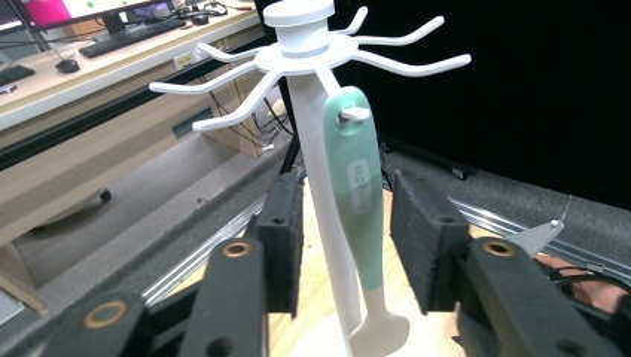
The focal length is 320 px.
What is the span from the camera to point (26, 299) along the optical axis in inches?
45.79

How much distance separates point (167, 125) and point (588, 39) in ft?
4.84

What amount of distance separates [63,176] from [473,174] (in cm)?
164.3

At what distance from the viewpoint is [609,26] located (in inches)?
32.51

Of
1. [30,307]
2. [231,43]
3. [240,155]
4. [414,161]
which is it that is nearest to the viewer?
[30,307]

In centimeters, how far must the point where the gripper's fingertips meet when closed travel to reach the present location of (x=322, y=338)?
38.8

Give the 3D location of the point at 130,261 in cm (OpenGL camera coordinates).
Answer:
(-78.5, -34.9, -135.9)

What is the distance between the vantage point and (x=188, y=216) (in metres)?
1.52

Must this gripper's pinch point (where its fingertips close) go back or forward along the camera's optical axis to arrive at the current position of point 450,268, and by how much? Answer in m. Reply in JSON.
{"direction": "back", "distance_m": 0.036}

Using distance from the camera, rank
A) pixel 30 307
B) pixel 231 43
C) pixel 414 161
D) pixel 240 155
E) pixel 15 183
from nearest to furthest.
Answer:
pixel 15 183 < pixel 30 307 < pixel 231 43 < pixel 414 161 < pixel 240 155

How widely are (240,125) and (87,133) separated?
708 mm

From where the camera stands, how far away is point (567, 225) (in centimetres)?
121.6

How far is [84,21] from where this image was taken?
52.31 inches

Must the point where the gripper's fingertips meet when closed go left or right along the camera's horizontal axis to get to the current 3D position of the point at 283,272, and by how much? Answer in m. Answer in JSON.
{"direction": "left", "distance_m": 0.017}

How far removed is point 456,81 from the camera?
3.876 feet

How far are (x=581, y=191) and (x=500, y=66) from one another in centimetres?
54.8

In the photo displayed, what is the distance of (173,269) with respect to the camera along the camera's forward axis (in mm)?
1272

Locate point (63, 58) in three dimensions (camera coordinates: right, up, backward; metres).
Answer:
(-1.009, 0.480, -1.280)

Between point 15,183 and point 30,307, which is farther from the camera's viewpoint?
point 30,307

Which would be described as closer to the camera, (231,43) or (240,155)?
(231,43)

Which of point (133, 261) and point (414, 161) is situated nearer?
point (133, 261)

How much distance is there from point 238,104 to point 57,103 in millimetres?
744

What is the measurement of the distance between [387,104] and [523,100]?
21.26 inches

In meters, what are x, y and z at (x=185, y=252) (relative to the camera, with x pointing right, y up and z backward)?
(-0.549, -0.309, -1.356)

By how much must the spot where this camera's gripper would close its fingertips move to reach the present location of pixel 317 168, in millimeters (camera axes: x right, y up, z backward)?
(-9, 12, -34)

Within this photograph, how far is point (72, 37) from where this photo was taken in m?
1.44

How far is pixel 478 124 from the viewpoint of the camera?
1232 millimetres
